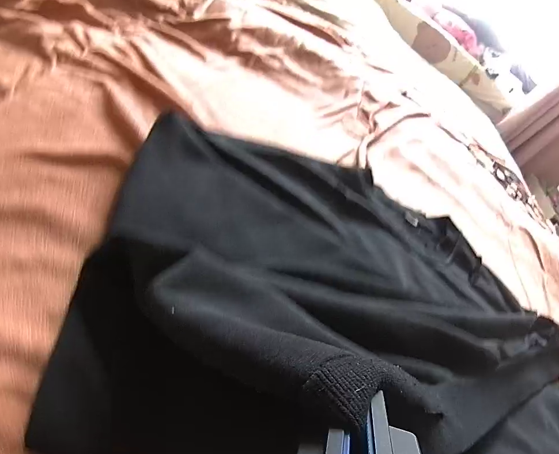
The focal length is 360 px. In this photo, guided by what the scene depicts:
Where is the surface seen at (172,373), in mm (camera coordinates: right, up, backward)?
(-57, -70, -164)

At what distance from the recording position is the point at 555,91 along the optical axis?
1216 mm

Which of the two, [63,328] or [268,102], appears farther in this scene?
[268,102]

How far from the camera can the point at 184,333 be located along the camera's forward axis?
14.5 cm

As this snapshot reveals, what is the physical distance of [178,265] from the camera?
190 mm

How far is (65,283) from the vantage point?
187 millimetres

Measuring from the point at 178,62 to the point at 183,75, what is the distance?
35 mm

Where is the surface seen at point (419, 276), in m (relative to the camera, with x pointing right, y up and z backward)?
(0.147, -0.050, -0.352)

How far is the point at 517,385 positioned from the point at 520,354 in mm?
53

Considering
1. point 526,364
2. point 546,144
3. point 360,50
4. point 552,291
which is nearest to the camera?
point 526,364

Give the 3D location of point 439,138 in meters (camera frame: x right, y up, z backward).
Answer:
(0.323, 0.200, -0.682)

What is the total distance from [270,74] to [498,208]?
1.694 ft

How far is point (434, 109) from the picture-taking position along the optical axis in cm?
81.6

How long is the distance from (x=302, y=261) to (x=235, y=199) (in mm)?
73

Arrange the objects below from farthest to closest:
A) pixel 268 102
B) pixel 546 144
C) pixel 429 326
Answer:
pixel 546 144
pixel 268 102
pixel 429 326

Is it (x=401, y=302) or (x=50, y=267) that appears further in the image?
(x=401, y=302)

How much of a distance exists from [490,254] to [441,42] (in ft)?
4.20

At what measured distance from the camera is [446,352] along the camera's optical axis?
25.0 centimetres

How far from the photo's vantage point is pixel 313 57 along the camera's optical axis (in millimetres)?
590

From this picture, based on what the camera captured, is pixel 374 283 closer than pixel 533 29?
Yes

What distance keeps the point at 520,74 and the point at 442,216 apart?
1.68 meters

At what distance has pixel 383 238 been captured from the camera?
1.172 feet

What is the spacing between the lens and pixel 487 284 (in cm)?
41.2
